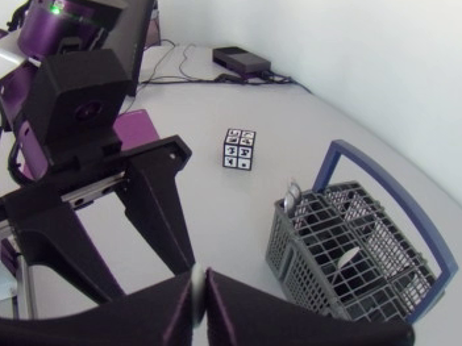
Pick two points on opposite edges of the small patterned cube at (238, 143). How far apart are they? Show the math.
Actual span: about 8.0 cm
Opposite edges: (236, 167), (240, 129)
Span in the image = sqrt((240 - 236)^2 + (167 - 129)^2) = 38 px
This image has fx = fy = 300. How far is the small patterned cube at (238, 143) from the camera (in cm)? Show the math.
Distance = focal length * actual span / span in the image = 300 * 8.0 / 38 = 63.2 cm
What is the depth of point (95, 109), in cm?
15.3
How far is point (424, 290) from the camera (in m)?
0.274
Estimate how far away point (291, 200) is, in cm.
35.6
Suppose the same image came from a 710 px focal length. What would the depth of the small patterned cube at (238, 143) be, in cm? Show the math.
Distance = focal length * actual span / span in the image = 710 * 8.0 / 38 = 149.5 cm
